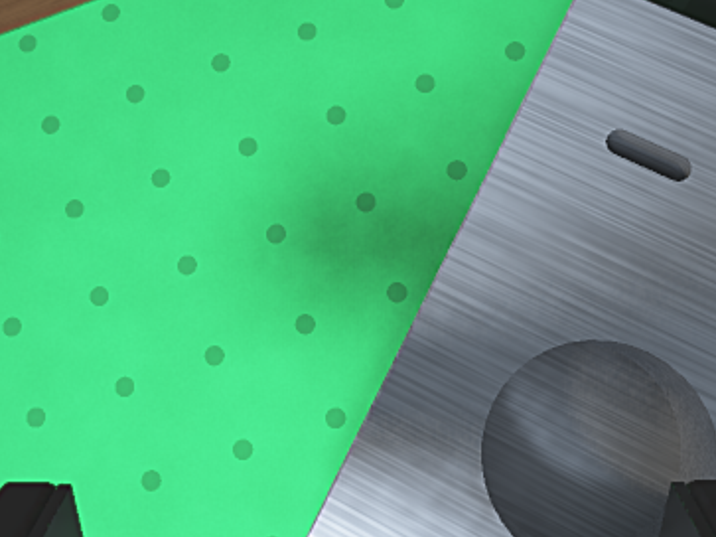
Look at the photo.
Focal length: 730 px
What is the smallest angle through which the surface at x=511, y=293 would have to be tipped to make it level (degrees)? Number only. 0
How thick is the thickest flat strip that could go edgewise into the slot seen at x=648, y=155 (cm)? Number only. 0.5
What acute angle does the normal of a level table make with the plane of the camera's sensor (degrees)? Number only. 80
